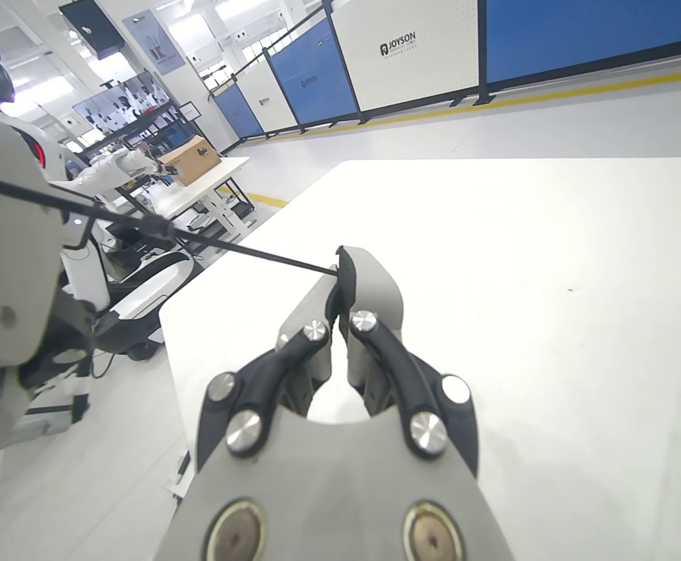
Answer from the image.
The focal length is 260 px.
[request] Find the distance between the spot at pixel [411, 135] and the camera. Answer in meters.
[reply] It's about 2.072 meters away.
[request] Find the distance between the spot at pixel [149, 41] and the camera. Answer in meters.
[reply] It's about 3.752 meters away.
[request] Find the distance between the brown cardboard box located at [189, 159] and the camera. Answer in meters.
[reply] It's about 1.453 meters away.
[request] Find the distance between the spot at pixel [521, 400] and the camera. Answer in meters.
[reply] It's about 0.184 meters away.
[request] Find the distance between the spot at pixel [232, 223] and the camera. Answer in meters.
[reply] It's about 1.545 meters away.
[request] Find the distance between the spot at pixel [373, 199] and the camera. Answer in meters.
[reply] It's about 0.467 meters away.
